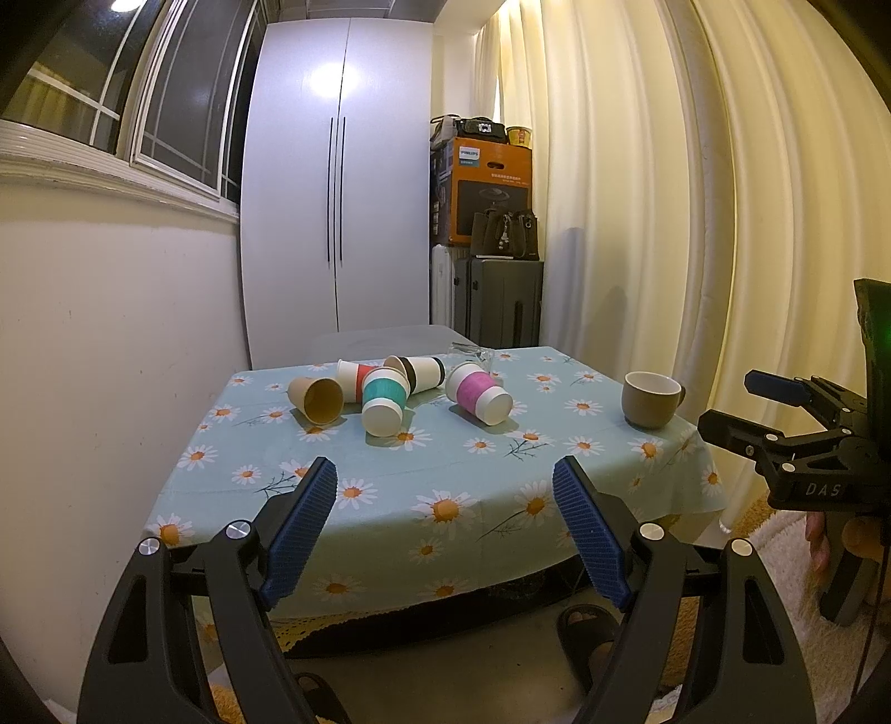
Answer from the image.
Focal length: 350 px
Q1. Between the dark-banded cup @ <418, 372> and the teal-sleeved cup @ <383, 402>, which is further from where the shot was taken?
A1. The dark-banded cup is deeper.

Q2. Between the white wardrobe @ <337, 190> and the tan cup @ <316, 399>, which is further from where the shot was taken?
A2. The white wardrobe is deeper.

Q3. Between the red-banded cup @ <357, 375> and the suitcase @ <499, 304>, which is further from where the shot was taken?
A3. The suitcase is deeper.

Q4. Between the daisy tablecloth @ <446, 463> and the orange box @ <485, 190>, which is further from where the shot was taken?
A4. The orange box is deeper.

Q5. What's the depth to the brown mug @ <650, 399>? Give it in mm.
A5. Roughly 444mm from the viewpoint.

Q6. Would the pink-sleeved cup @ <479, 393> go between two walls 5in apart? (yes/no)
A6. yes

